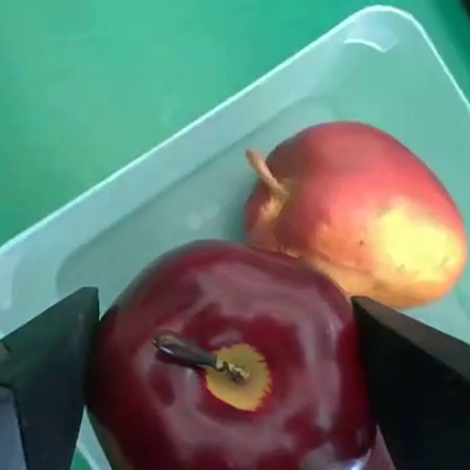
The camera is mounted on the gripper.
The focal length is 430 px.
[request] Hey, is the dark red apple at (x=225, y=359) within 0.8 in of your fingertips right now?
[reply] no
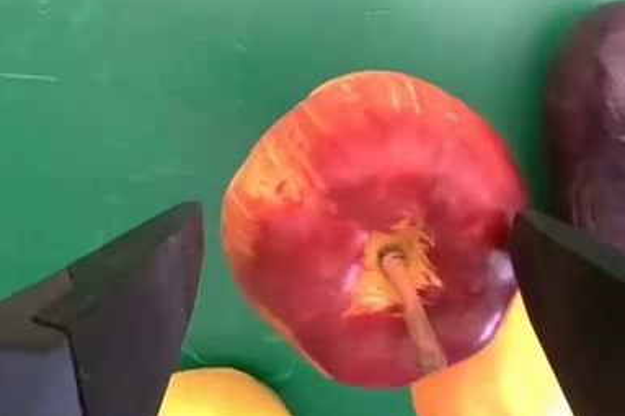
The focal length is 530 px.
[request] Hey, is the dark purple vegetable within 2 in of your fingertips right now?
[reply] no
